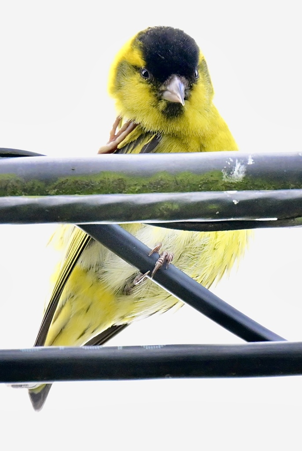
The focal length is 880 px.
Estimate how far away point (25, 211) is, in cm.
11.8
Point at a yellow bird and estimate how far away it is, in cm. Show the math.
Location: (150, 124)
Edge pixels: (39, 408), (191, 37)
Apparent span = sqrt((191 - 39)^2 + (408 - 37)^2) = 401 px
Real span: about 9.8 cm
Distance = focal length * real span / apparent span = 880 * 9.8 / 401 = 21.5 cm
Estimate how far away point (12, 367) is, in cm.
12.5
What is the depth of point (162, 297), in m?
0.222
